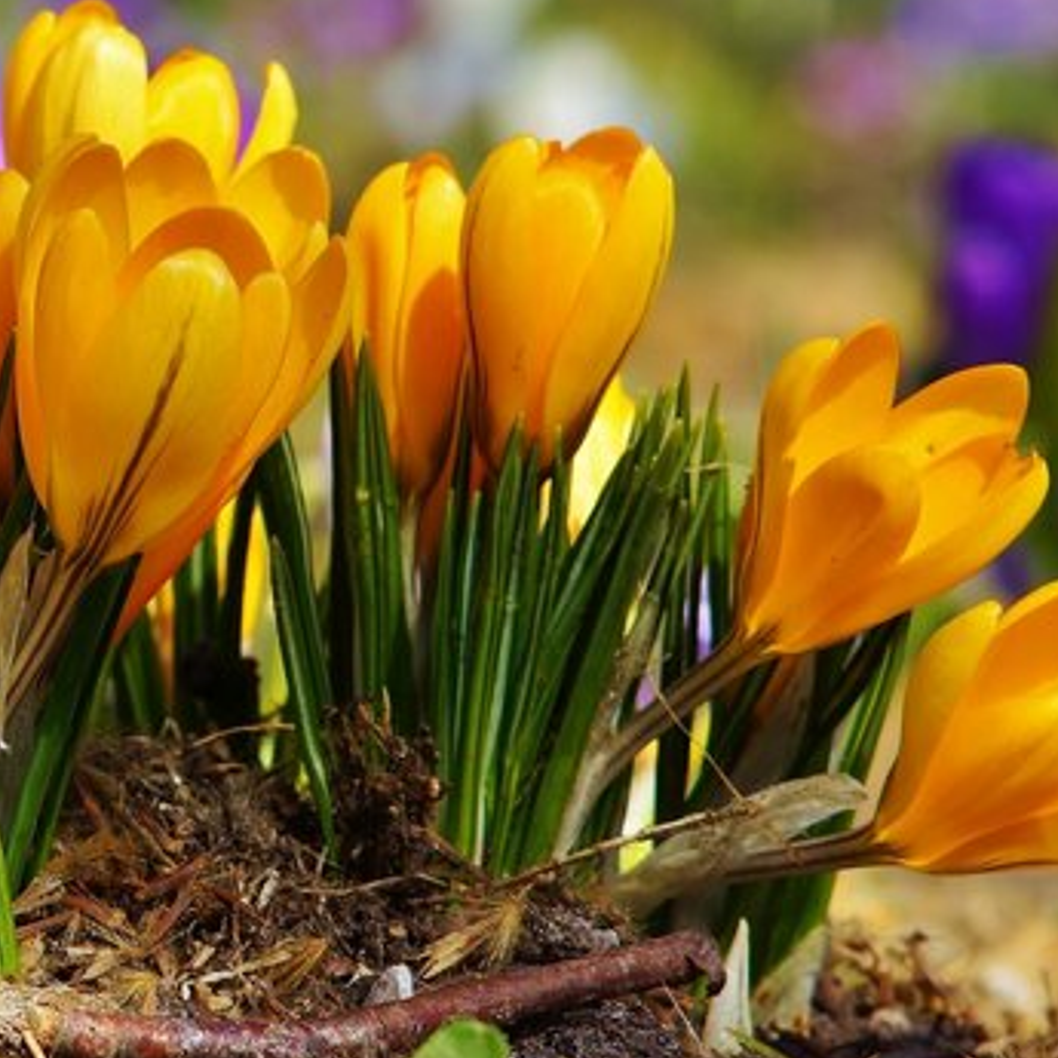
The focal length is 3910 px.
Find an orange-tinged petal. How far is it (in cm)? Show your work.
Pixel: (157, 403)
Endpoints: (108, 559), (203, 253)
Apparent size = √((203 - 108)² + (559 - 253)²) = 320 px
Physical size ≈ 3.8 cm
Distance = focal length · physical size / apparent size = 3910 · 3.8 / 320 = 46.4 cm
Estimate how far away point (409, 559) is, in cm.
52.5
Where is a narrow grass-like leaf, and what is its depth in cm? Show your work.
Pixel: (299, 624)
Endpoints: (277, 443), (332, 857)
Apparent size = √((332 - 277)² + (857 - 443)²) = 418 px
Physical size ≈ 5.5 cm
Distance = focal length · physical size / apparent size = 3910 · 5.5 / 418 = 51.4 cm
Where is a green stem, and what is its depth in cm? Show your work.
Pixel: (657, 722)
Endpoints: (559, 851), (759, 642)
Apparent size = √((759 - 559)² + (851 - 642)²) = 289 px
Physical size ≈ 3.8 cm
Distance = focal length · physical size / apparent size = 3910 · 3.8 / 289 = 51.4 cm
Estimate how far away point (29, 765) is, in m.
0.51
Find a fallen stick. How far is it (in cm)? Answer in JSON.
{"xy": [283, 1038], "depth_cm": 49.1}
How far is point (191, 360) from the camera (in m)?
0.46
